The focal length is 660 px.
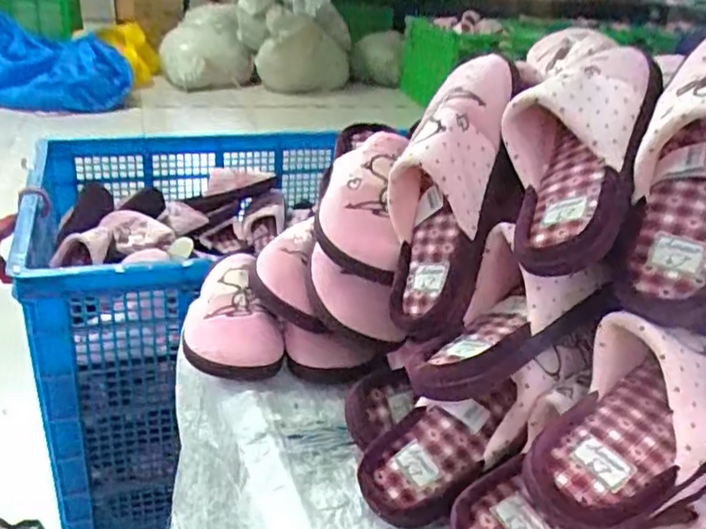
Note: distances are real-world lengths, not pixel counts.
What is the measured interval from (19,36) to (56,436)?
215.9cm

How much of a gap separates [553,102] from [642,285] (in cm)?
14.7

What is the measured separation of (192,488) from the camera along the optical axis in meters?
0.679

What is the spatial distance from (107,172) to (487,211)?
1006mm

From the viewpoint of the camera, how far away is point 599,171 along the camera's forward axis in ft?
1.579

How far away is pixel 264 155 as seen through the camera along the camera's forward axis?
5.042ft

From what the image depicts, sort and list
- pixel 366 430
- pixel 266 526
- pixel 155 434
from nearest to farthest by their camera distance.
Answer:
pixel 266 526
pixel 366 430
pixel 155 434

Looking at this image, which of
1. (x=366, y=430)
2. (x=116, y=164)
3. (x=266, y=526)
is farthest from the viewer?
(x=116, y=164)

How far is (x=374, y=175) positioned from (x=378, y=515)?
29.0cm

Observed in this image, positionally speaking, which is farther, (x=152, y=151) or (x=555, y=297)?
(x=152, y=151)

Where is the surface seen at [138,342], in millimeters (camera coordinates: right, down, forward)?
(-293, 107, 906)

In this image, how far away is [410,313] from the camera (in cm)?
53.5

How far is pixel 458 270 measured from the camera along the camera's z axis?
522mm

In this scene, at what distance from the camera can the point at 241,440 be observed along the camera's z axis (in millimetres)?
578

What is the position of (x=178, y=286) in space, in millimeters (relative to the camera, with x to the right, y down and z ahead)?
(-226, 28, 860)

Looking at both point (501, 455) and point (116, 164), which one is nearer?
point (501, 455)

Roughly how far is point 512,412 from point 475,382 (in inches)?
2.06

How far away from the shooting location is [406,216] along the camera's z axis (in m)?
0.568

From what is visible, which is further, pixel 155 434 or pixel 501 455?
pixel 155 434

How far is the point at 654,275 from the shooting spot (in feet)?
1.483

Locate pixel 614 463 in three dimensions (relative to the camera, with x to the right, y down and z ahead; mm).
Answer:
(163, 124, 413)

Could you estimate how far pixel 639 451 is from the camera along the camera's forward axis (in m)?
0.419

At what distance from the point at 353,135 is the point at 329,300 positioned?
0.225 metres
